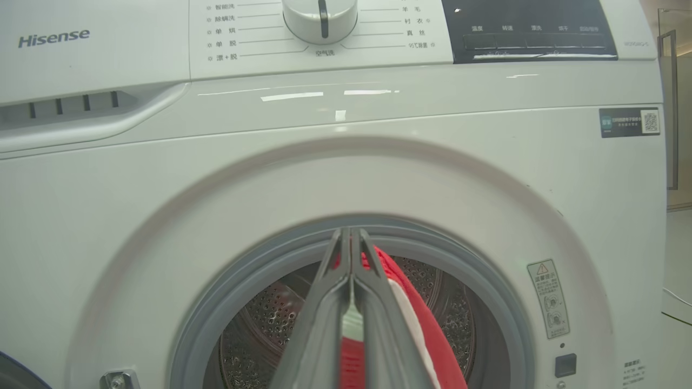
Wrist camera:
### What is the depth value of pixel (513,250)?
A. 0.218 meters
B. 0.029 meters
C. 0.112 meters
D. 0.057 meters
A. 0.218 meters

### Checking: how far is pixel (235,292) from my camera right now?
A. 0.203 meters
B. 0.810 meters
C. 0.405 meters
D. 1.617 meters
A. 0.203 meters

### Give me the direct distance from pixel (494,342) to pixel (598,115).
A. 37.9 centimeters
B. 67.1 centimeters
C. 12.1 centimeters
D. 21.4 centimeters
D. 21.4 centimeters

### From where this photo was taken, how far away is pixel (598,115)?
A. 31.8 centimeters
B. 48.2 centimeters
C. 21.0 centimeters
C. 21.0 centimeters

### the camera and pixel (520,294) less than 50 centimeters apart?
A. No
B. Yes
B. Yes

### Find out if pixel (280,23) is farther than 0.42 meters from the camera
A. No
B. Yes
A. No

